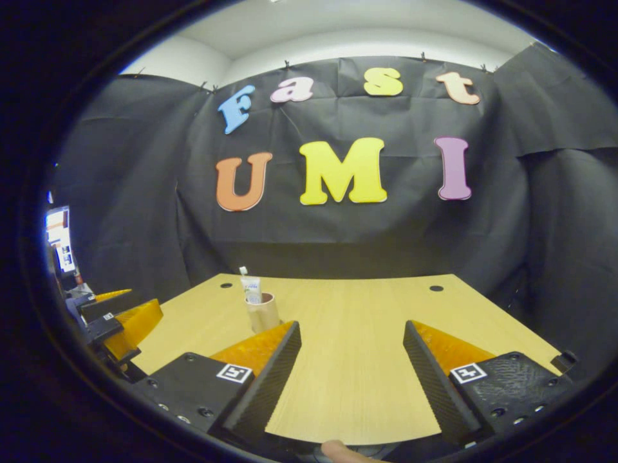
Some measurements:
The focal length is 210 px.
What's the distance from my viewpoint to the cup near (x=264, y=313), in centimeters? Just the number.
43.6
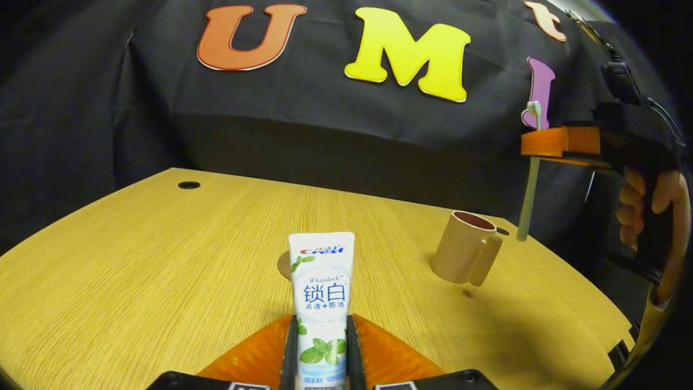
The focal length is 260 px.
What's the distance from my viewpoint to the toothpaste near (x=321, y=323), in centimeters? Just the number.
12.1
